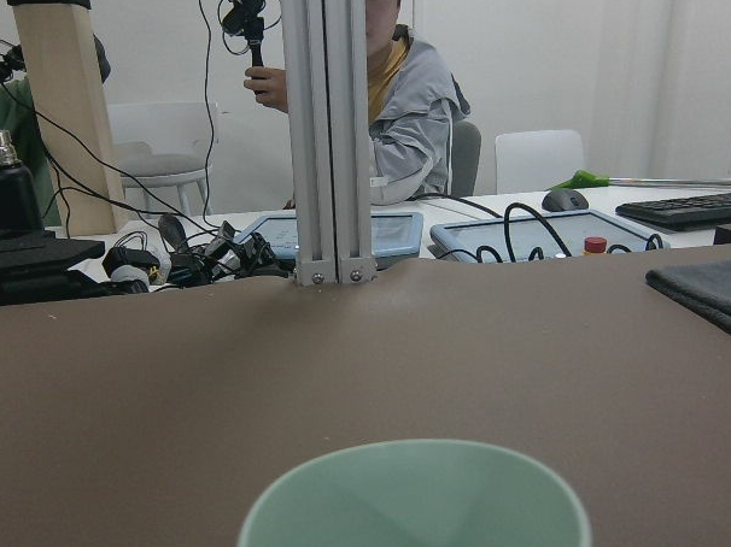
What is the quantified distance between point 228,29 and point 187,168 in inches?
40.61

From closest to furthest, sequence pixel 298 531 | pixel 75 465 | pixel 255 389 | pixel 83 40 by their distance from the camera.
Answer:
pixel 298 531 < pixel 75 465 < pixel 255 389 < pixel 83 40

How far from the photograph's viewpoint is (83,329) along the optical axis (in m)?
0.425

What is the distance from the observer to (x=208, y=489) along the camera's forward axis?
25.9cm

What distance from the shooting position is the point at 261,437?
11.57 inches

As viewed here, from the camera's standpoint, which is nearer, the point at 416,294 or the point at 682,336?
the point at 682,336

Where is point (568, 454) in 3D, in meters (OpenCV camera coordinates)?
(0.099, 0.089, 0.273)

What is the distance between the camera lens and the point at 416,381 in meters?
0.341

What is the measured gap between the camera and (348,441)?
0.288 m

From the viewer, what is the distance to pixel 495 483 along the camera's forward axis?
0.208 m

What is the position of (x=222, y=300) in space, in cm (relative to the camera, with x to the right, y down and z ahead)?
(-11.9, 2.3, 46.6)

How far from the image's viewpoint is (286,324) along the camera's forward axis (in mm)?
421

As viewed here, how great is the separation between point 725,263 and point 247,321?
1.316ft

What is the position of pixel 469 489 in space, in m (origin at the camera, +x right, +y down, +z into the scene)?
(0.039, 0.080, 0.207)

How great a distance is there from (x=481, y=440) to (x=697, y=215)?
85.1cm

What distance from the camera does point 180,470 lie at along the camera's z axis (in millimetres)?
272

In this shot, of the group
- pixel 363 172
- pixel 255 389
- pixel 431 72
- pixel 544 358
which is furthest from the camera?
pixel 431 72

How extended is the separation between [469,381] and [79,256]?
1.339 ft

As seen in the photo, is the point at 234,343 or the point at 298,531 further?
the point at 234,343

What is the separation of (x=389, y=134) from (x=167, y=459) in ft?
3.259

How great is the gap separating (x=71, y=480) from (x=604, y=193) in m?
1.181

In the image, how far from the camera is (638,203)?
1.037m

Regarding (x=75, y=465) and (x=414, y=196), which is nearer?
(x=75, y=465)
